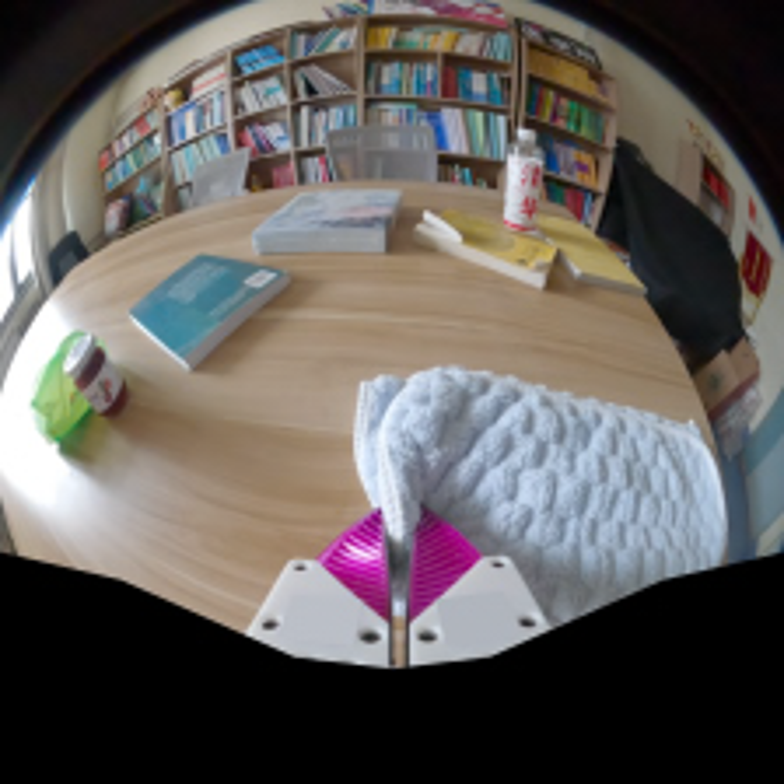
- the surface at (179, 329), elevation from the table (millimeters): 18
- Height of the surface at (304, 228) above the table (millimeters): 42
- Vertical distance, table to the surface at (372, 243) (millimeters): 18
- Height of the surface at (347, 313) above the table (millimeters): 0
